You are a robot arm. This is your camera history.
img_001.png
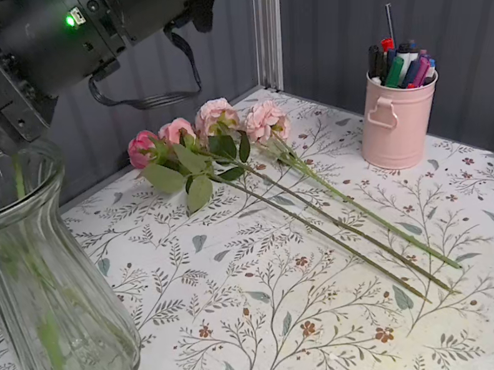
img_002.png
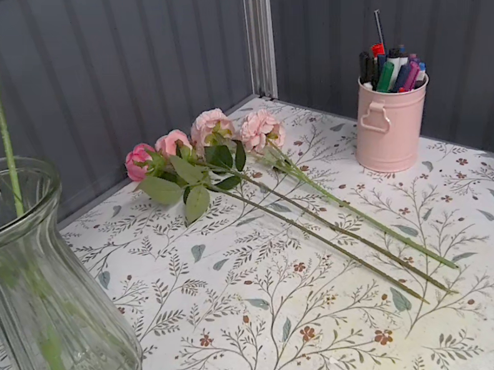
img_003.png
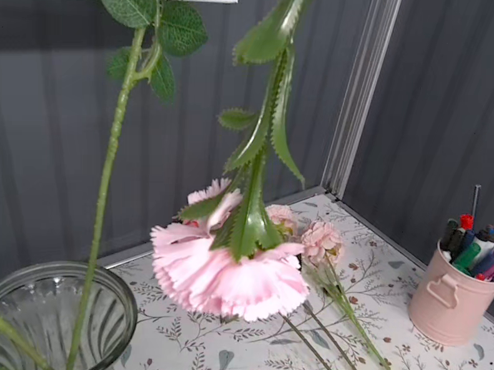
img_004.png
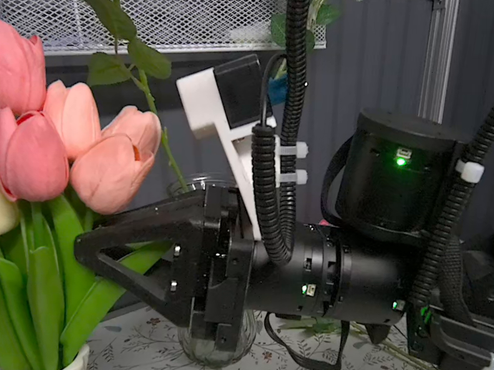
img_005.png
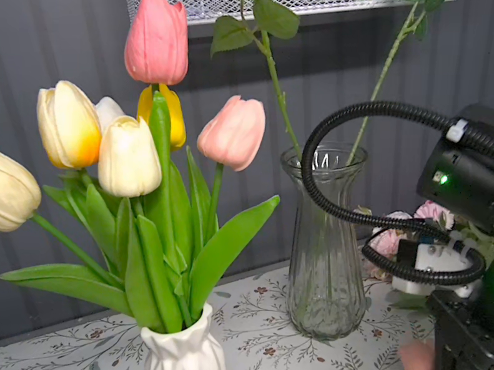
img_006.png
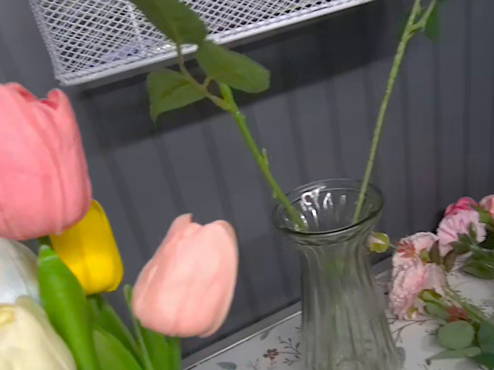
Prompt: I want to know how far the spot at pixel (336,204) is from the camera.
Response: 0.373 m.

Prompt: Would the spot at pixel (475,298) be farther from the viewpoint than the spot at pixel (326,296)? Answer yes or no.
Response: Yes.

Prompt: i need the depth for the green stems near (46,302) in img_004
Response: 0.241 m.

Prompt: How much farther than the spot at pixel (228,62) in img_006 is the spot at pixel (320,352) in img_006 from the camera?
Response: 0.197 m.

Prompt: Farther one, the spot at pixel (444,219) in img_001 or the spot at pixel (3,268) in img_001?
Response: The spot at pixel (444,219) in img_001.

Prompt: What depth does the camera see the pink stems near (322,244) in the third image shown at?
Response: 0.639 m.

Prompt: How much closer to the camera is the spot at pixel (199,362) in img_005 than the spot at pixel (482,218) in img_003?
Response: 0.383 m.

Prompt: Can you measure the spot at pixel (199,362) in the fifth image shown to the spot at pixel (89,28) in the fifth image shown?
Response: 0.411 m.

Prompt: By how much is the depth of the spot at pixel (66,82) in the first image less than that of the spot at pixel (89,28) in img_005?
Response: 0.290 m.

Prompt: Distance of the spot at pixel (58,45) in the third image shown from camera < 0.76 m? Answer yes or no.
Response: Yes.

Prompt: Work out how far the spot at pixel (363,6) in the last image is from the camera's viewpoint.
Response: 0.531 m.

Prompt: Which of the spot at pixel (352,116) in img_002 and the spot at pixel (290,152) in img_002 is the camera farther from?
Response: The spot at pixel (352,116) in img_002.

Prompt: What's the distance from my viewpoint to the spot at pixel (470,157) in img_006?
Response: 0.653 m.

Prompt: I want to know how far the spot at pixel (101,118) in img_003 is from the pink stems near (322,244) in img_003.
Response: 0.352 m.

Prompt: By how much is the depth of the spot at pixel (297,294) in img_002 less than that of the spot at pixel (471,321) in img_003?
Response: 0.077 m.

